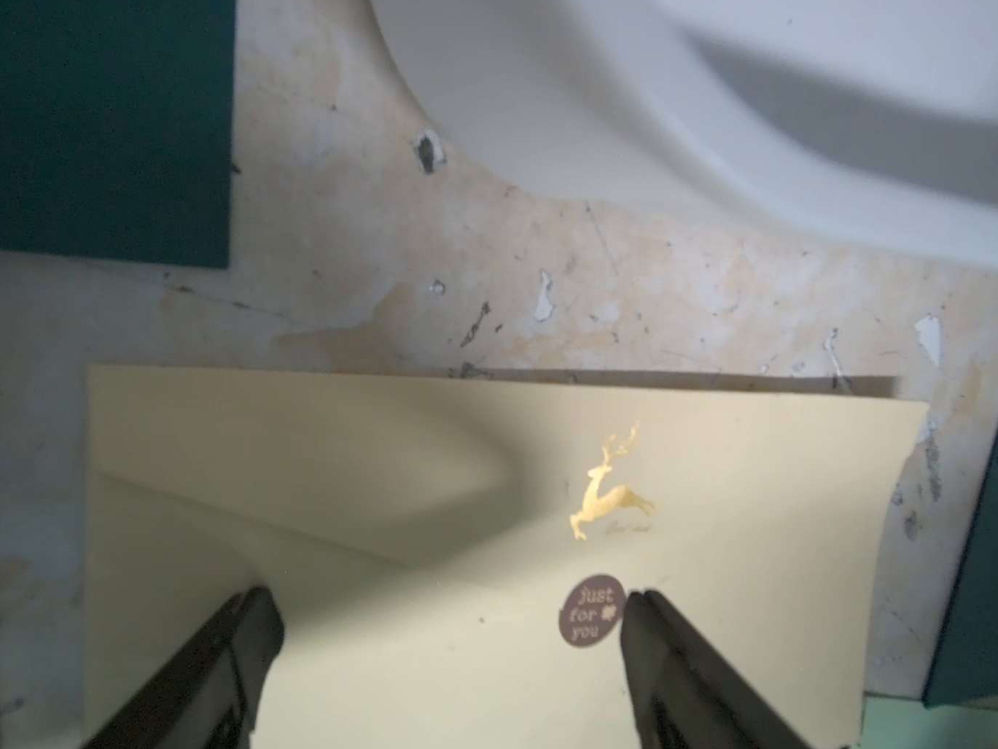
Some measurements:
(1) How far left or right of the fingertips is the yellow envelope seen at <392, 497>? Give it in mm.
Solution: Left: 13 mm
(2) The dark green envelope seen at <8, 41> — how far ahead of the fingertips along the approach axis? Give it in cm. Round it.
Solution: About 2 cm
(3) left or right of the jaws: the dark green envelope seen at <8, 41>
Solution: Left
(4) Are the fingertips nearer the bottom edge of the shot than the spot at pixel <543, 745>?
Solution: No
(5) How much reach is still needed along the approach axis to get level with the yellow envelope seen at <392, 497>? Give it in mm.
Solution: About 13 mm
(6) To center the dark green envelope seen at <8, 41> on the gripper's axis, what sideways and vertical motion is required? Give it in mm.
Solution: Left: 68 mm and up: 92 mm
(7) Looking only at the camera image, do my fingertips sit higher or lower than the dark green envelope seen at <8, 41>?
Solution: Lower
